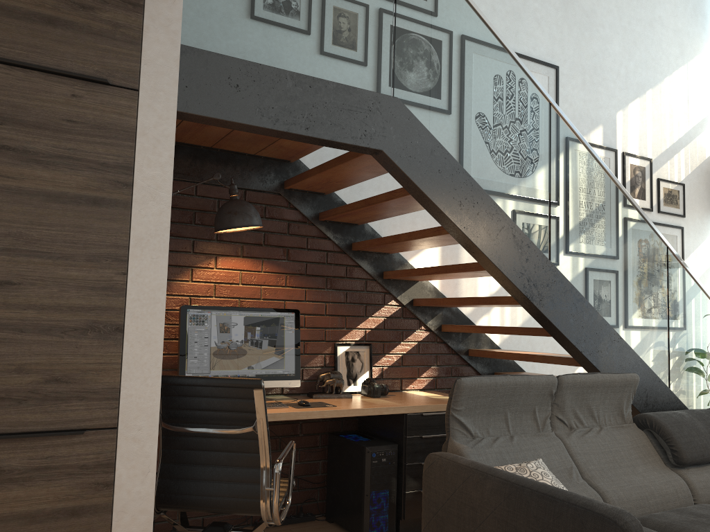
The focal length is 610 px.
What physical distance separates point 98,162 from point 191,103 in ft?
1.60

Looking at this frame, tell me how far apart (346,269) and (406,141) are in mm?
1365

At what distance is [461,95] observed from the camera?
3.13 m

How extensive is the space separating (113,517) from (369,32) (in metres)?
2.27

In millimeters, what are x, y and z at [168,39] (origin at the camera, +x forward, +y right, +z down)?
(2195, -667, -808)

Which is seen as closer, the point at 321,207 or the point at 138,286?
the point at 138,286

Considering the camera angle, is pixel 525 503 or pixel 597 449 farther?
pixel 597 449

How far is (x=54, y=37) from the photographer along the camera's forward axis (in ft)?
6.59

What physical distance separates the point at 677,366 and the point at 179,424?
3.08 metres

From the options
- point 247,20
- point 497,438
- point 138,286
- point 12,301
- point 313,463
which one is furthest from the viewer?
point 313,463

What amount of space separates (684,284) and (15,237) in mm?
3795

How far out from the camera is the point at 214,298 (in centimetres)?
361

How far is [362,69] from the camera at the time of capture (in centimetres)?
284

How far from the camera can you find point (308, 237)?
3938 mm

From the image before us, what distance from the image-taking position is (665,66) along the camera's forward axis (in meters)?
5.96

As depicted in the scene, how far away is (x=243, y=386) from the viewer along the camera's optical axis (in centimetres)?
235

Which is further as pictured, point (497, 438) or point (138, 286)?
point (497, 438)

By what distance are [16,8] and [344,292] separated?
99.2 inches

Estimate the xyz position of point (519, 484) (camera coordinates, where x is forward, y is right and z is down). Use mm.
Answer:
(2265, 606, 806)

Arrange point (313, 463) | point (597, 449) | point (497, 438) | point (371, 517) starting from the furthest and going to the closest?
point (313, 463) > point (371, 517) > point (597, 449) > point (497, 438)

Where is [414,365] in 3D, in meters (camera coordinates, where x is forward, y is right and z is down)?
(4.29, 0.41, 0.69)

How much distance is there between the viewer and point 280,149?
11.8ft

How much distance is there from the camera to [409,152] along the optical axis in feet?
9.47
